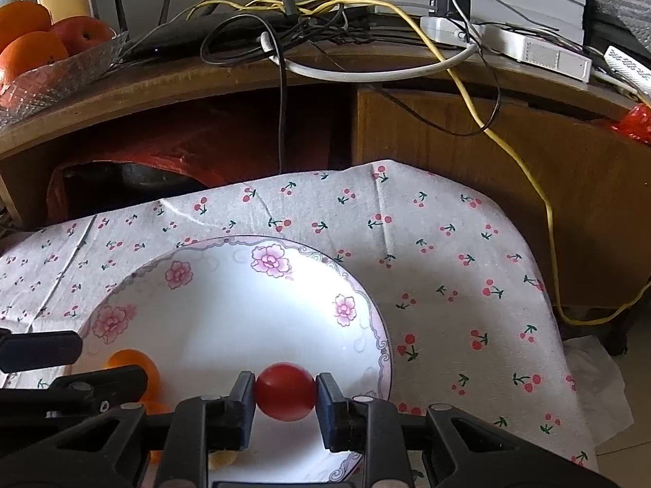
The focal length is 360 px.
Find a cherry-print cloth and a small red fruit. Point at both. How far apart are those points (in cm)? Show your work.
Cherry-print cloth: pixel (450, 261), depth ≈ 23.8 cm
Small red fruit: pixel (284, 391), depth ≈ 13.2 cm
Offset in the image plane ≈ 13.3 cm
Depth offset = 23.8 − 13.2 = 10.6 cm
Total distance = √(offset in the image plane² + depth offset²) = √(13.3² + 10.6²) = 17.0 cm
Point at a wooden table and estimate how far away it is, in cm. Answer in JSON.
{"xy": [231, 75], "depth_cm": 24.1}
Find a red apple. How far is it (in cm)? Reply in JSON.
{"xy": [83, 31], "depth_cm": 26.4}
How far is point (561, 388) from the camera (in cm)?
16.1
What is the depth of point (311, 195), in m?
0.284
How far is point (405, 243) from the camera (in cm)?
25.6
